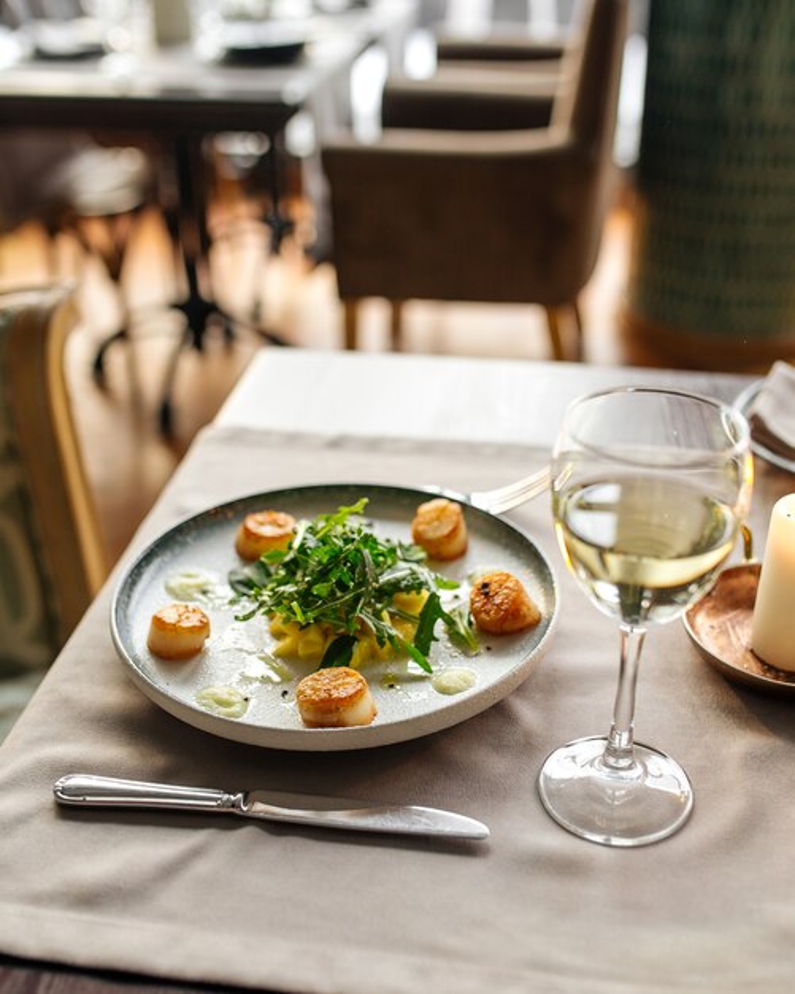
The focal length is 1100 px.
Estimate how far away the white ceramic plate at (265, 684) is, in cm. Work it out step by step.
Edges: (110, 617), (556, 617)
Actual size ≈ 29.3 cm
Apparent size = 556 - 110 = 446 px
Depth = focal length × actual size / apparent size = 1100 × 29.3 / 446 = 72.3 cm
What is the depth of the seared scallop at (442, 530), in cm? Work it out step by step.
Edges: (439, 498), (439, 562)
Actual size ≈ 4.8 cm
Apparent size = 562 - 498 = 64 px
Depth = focal length × actual size / apparent size = 1100 × 4.8 / 64 = 82.5 cm
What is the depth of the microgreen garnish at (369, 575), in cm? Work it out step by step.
Edges: (229, 584), (460, 584)
Actual size ≈ 15.5 cm
Apparent size = 460 - 229 = 231 px
Depth = focal length × actual size / apparent size = 1100 × 15.5 / 231 = 73.8 cm
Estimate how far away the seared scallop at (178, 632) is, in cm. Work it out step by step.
Edges: (148, 632), (210, 632)
Actual size ≈ 4.0 cm
Apparent size = 210 - 148 = 62 px
Depth = focal length × actual size / apparent size = 1100 × 4.0 / 62 = 71.0 cm
